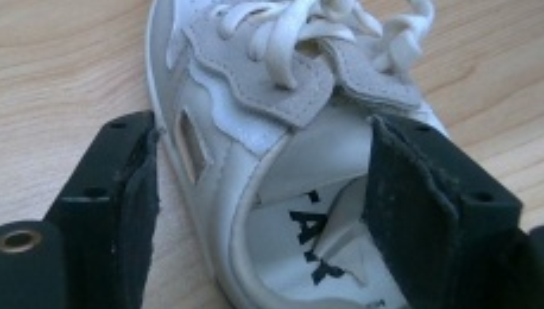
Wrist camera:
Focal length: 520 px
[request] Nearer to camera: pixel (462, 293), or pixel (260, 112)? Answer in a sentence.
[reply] I'd say pixel (462, 293).
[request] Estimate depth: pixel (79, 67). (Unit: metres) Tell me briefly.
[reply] 0.193 m or so.
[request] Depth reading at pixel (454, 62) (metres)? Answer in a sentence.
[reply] That's 0.214 m.
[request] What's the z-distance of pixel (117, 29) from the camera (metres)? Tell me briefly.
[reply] 0.202 m.
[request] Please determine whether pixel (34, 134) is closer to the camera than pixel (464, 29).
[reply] yes
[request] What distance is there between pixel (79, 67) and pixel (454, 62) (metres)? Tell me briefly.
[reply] 0.149 m
